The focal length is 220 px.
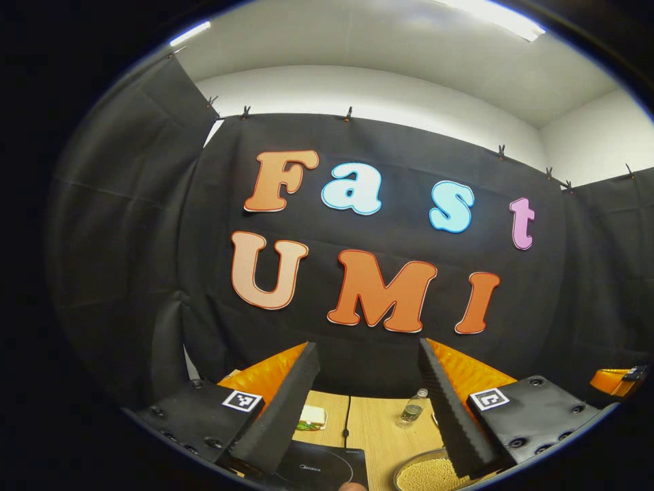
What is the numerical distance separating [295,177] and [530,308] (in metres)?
1.18

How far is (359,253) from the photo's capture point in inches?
30.52

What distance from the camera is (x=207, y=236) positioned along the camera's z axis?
0.89 m

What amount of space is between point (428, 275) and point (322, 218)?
46.2cm

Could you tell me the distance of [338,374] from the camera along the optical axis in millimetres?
769

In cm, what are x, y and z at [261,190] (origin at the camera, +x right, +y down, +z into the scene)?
(-28.5, -26.2, 88.1)

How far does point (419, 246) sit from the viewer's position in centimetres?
73.9

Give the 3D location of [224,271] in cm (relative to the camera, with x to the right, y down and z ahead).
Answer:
(-45.8, 12.8, 88.7)

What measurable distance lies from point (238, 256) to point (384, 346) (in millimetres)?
714

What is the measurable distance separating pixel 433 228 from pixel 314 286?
1.669 feet

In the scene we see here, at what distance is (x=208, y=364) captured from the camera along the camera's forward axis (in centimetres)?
83.7

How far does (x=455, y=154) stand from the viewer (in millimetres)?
739

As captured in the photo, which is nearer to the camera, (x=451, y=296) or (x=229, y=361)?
(x=451, y=296)

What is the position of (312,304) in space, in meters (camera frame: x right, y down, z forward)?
(-0.061, 0.252, 0.800)

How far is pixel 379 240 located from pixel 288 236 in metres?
0.35

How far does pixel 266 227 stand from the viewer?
865mm

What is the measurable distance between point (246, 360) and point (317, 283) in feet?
1.94

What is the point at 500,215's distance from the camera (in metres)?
0.67

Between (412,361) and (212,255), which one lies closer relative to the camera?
(412,361)

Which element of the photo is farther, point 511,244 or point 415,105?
point 415,105

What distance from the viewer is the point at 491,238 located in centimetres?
67.8
